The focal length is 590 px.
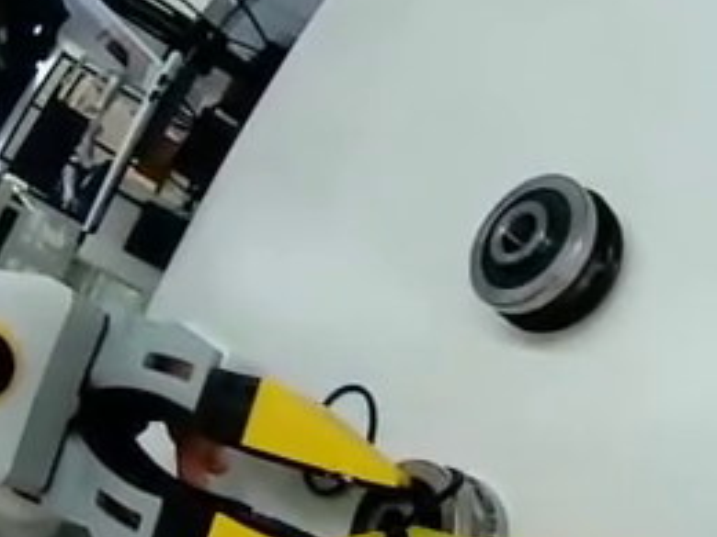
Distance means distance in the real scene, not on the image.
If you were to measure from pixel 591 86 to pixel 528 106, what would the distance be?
3.1cm

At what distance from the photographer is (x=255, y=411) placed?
0.513 ft

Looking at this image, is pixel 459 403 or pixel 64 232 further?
pixel 64 232

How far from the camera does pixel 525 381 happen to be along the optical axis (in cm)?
15.1

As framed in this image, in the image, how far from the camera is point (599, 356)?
5.32 inches

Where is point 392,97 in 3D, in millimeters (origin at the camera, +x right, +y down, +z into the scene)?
(20, -100, 330)

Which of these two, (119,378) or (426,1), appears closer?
(119,378)

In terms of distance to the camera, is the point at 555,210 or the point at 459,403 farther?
the point at 459,403

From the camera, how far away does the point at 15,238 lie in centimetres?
476.1

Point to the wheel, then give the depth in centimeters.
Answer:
(547,251), 14.1 centimeters

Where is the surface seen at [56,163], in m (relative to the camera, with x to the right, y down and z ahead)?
(-1.916, -0.653, 3.311)

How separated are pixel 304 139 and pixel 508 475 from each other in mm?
338

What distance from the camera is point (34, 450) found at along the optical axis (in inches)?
6.97

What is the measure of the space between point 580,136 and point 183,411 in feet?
0.512

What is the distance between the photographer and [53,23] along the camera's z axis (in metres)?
4.704

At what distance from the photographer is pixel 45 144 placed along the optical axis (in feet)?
10.715

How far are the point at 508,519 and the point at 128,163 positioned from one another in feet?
2.325

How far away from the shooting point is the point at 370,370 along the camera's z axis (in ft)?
0.699
